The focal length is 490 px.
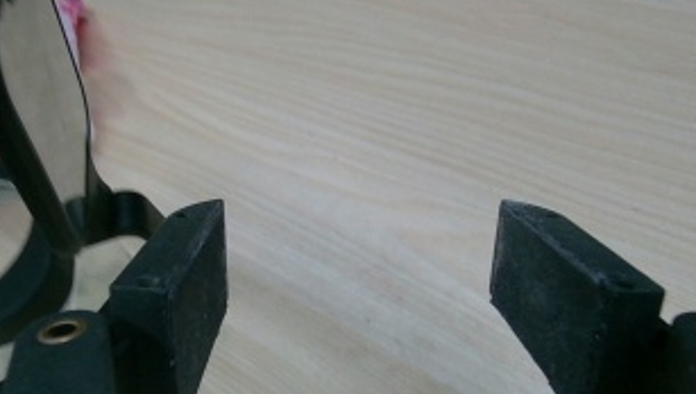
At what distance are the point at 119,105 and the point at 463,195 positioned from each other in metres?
0.230

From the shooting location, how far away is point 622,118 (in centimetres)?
27.3

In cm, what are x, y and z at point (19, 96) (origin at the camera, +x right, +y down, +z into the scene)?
(-6.9, -2.1, 9.9)

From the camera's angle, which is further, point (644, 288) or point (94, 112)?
point (94, 112)

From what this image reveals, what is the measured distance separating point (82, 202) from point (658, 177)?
25.2cm

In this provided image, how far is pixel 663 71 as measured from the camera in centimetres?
29.3

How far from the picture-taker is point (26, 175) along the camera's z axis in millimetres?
102

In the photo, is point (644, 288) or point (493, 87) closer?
point (644, 288)

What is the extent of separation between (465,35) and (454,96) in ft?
0.200

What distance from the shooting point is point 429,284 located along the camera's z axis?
22.1 centimetres

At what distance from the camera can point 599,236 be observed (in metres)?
0.229

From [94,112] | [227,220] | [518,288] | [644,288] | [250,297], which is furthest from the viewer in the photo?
[94,112]

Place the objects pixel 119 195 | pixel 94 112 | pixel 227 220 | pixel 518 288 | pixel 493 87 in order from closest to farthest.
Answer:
1. pixel 518 288
2. pixel 119 195
3. pixel 227 220
4. pixel 493 87
5. pixel 94 112

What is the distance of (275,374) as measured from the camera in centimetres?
20.1

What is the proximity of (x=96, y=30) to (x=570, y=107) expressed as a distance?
1.148 ft

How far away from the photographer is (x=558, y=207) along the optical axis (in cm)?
24.1

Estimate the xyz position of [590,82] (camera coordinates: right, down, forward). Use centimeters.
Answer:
(13.9, -6.6, 29.3)

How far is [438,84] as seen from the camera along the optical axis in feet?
0.995

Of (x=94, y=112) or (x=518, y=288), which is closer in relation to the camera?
(x=518, y=288)

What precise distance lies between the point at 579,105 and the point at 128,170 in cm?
26.0

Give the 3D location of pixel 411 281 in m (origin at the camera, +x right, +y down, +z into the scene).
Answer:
(0.028, 0.038, 0.223)

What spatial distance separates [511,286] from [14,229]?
0.898 ft

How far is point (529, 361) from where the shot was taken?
0.645 ft
